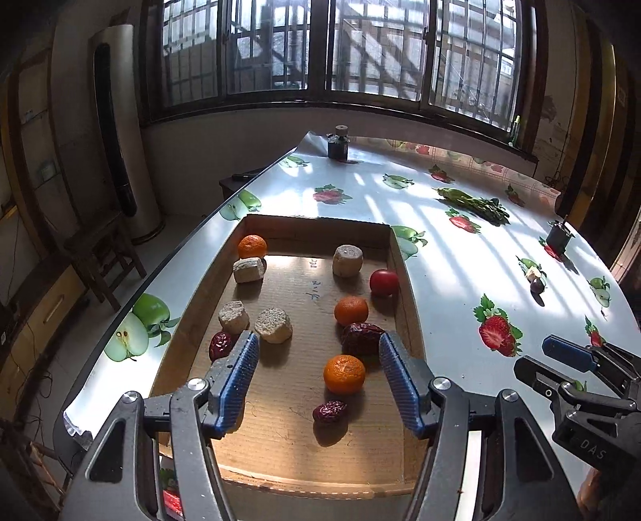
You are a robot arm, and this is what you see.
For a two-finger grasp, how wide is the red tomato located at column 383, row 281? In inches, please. 1.2in
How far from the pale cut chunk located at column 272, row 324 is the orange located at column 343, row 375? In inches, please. 3.0in
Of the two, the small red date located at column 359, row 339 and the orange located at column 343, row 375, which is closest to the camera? the orange
